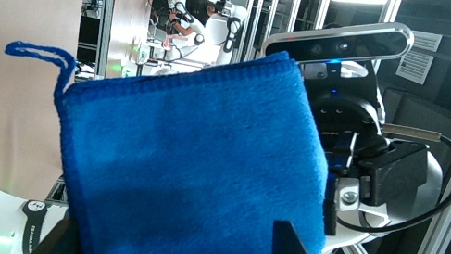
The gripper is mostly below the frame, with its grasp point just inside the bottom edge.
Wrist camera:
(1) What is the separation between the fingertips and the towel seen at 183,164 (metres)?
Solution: 0.037 m
